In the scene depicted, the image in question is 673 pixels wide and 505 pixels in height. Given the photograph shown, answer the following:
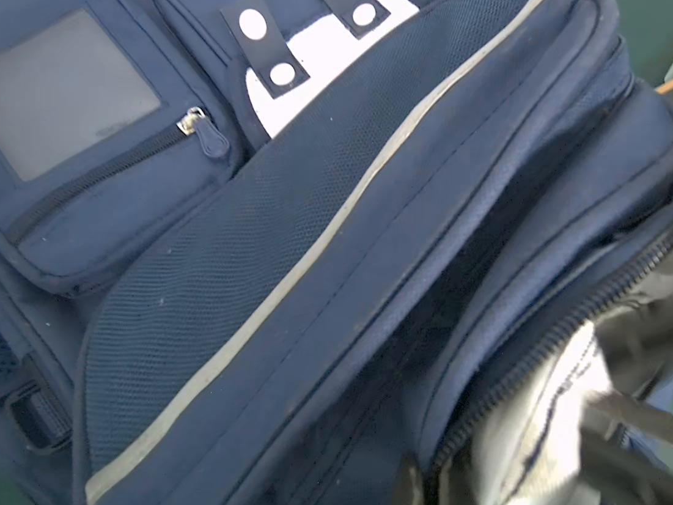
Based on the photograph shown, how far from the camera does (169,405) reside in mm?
160

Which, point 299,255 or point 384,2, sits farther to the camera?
point 384,2

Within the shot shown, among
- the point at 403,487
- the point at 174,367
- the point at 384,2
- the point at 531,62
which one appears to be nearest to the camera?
the point at 403,487

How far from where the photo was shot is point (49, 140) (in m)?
0.26

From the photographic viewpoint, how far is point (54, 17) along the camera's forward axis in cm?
28.2

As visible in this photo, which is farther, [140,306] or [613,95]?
[140,306]

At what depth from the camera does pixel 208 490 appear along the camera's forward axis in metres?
0.14

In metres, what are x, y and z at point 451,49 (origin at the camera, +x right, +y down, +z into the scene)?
(0.040, -0.066, 0.137)

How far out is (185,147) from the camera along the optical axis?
25.8 centimetres

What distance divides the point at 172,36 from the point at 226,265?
17.4 cm

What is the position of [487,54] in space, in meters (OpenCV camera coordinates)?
(0.046, -0.057, 0.118)

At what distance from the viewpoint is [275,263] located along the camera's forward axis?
0.16m

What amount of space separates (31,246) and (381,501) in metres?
0.20

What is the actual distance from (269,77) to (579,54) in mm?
187

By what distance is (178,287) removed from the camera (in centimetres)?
18.2

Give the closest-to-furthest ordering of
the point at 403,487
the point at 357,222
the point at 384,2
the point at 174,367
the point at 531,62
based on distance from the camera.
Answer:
the point at 403,487, the point at 531,62, the point at 357,222, the point at 174,367, the point at 384,2

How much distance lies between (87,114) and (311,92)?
12.5 cm

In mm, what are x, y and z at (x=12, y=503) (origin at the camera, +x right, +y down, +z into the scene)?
(-162, 122, 257)

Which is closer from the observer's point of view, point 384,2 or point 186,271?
point 186,271

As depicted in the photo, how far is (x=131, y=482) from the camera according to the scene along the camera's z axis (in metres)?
0.16

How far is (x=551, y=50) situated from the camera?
0.10m

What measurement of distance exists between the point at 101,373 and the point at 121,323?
0.74 inches
